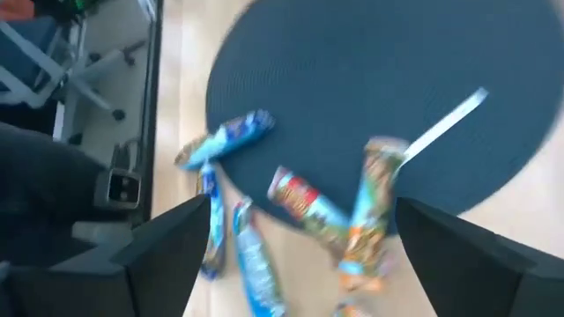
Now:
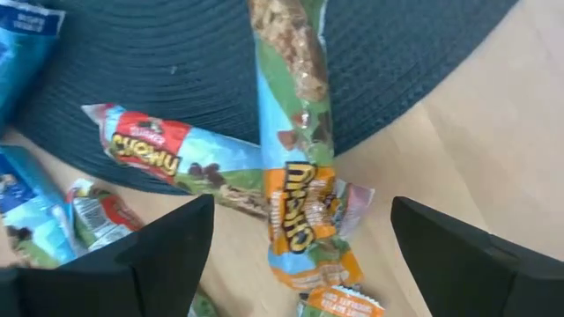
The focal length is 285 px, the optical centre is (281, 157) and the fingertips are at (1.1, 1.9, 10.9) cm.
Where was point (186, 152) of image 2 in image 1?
[313, 205]
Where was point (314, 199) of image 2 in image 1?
[369, 246]
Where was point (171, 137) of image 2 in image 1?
[309, 196]
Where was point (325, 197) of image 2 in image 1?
[374, 248]
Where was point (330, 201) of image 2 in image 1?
[376, 250]
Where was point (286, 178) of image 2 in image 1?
[361, 231]
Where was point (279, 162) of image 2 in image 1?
[360, 224]
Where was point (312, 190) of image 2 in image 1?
[370, 241]
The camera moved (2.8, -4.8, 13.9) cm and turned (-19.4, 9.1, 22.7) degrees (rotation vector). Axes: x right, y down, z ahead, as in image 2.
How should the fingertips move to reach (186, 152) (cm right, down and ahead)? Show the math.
In image 1: (313, 205)
Lens distortion: small
Without the rotation = (313, 205) rotated by (19.4, -9.1, -22.7) degrees = (265, 103)
Parallax in x = 265 - 186 = 79 px
Pixels from centre = 265 - 281 = -16 px
Depth = (focal length * move right - pixels from centre * move ahead) / parallax = (285 * 2.8 - (-16) * 13.9) / 79 = (798 - (-222.4)) / 79 = 1020.4 / 79 = 12.9 cm
Right of the camera = (x - centre x) * depth / focal length = (186 - 281) * 12.9 / 285 = -4.3 cm
Down from the camera = (y - centre y) * depth / focal length = (152 - 157) * 12.9 / 285 = -0.2 cm
Offset = (right, down, depth) - fingertips = (-4.3, -0.2, 12.9) - (1.1, 1.9, 10.9) = (-5.4, -2.1, 2.0) cm
Would closing now pinch that exact spot? no
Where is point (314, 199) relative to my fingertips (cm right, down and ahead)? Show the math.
In image 1: (369, 246)
Lens distortion: small
Without the rotation = (369, 246) rotated by (19.4, -9.1, -22.7) degrees = (328, 118)
Parallax in y = 118 - 199 = -81 px
Pixels from centre = 118 - 157 = -39 px
Depth = (focal length * move down - pixels from centre * move ahead) / parallax = (285 * (-4.8) - (-39) * 13.9) / (-81) = (-1368 - (-542.1)) / (-81) = -825.9 / (-81) = 10.2 cm
Right of the camera = (x - centre x) * depth / focal length = (314 - 281) * 10.2 / 285 = 1.2 cm
Down from the camera = (y - centre y) * depth / focal length = (199 - 157) * 10.2 / 285 = 1.5 cm
Offset = (right, down, depth) - fingertips = (1.2, 1.5, 10.2) - (1.1, 1.9, 10.9) = (0.1, -0.4, -0.7) cm
Would closing now pinch that exact spot? yes
